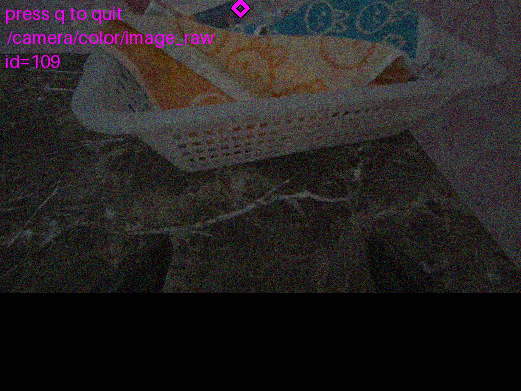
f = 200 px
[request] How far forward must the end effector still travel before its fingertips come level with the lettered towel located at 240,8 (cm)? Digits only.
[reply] 28.0
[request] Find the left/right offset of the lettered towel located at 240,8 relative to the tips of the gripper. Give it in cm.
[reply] left 3.7
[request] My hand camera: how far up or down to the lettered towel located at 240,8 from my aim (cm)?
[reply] up 10.4
